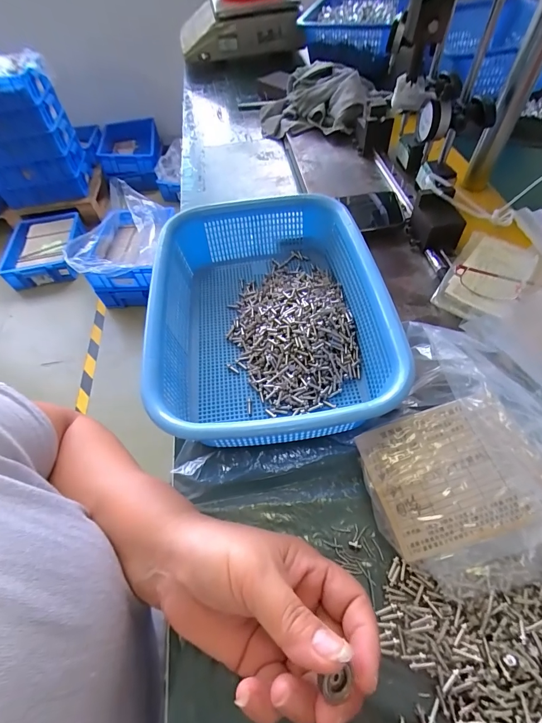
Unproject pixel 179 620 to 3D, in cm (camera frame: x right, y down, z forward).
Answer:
(-5.4, 15.4, 20.7)

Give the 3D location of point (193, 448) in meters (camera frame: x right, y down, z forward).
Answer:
(-0.068, 0.076, 0.305)

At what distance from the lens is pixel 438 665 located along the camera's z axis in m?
0.211

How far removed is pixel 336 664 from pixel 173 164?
218.8 centimetres

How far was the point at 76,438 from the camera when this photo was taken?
331 mm

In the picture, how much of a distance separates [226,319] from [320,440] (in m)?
0.176

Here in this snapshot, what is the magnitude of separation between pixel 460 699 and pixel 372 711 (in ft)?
0.169

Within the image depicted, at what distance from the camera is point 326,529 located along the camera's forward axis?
0.264 meters

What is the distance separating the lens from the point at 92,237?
1435 mm

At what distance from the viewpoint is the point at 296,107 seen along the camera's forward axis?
0.607 metres

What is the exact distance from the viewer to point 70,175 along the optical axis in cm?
193.0

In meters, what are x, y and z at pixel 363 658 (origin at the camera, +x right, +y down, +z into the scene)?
(0.047, 0.152, 0.178)

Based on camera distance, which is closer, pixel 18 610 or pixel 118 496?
pixel 18 610

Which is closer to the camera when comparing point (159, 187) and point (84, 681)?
point (84, 681)

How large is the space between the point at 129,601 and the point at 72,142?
2.536 metres

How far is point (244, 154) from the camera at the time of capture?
0.607 m

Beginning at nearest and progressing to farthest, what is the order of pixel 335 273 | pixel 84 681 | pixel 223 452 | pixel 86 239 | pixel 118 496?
pixel 84 681 < pixel 118 496 < pixel 223 452 < pixel 335 273 < pixel 86 239

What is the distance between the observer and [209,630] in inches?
8.04

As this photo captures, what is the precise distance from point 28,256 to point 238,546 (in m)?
1.949

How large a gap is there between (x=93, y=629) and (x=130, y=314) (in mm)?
1440

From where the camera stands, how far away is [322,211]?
0.399 meters

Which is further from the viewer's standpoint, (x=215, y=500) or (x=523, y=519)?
(x=215, y=500)

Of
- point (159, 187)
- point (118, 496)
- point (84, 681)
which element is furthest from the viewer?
point (159, 187)
